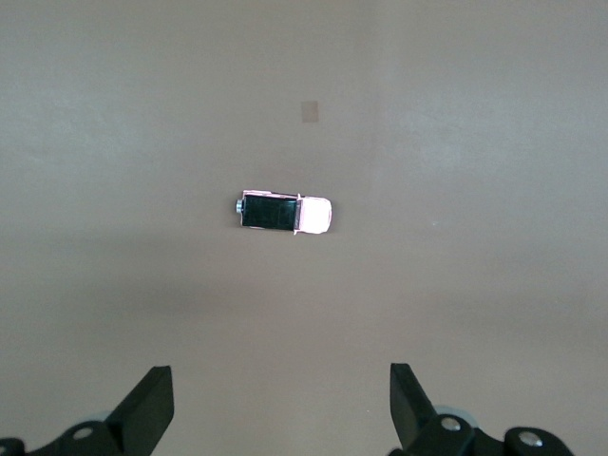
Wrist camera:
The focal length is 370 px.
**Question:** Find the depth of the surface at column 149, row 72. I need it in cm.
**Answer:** The surface at column 149, row 72 sits about 50.6 cm away.

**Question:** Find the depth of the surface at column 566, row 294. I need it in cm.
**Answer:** The surface at column 566, row 294 sits about 57.3 cm away.

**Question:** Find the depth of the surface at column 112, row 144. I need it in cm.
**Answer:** The surface at column 112, row 144 sits about 51.9 cm away.

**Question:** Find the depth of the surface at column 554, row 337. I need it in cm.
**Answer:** The surface at column 554, row 337 sits about 58.3 cm away.

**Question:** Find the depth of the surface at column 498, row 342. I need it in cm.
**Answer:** The surface at column 498, row 342 sits about 58.1 cm away.

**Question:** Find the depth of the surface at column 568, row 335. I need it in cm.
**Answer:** The surface at column 568, row 335 sits about 58.3 cm away.

